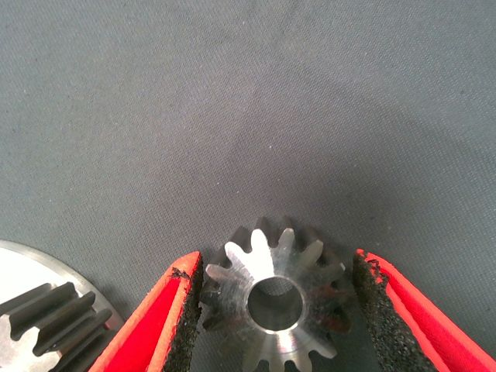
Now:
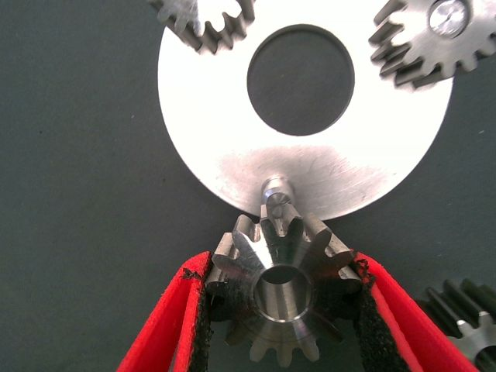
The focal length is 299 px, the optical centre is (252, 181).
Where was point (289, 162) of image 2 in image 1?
out of view
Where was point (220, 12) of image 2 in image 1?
out of view
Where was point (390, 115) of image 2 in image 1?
out of view
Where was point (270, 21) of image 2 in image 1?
out of view
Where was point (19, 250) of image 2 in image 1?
out of view
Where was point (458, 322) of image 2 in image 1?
out of view
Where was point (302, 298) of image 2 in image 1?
on the gripper
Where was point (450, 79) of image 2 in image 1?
out of view
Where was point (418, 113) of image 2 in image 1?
out of view
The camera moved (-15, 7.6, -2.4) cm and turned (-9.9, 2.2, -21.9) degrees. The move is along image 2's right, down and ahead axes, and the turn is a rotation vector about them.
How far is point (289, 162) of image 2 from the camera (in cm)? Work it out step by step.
Match in image 1: out of view, so can't triangulate
Depth ~ 14.5 cm
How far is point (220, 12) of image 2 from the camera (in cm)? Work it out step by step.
Match in image 1: out of view, so can't triangulate
Depth ~ 11.1 cm
